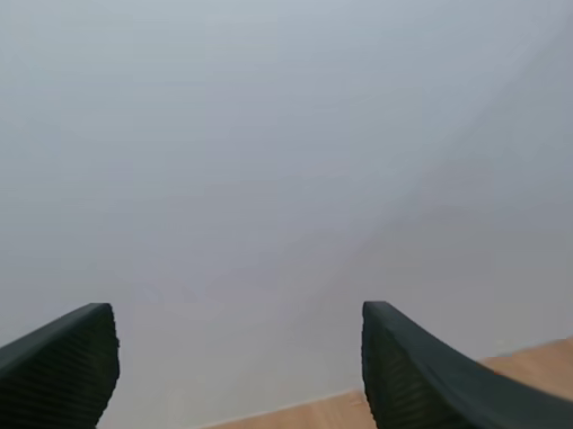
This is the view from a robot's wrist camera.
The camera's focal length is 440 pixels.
camera depth of the surface at (263, 214) (centimetres) = 46.7
the surface at (263, 214)–the surface at (493, 149) distance (centimetres) = 26.6
dist the surface at (45, 271) to the surface at (404, 117) (centimetres) = 40.6
range the surface at (181, 337) to the surface at (457, 42) (centimetres) = 43.5
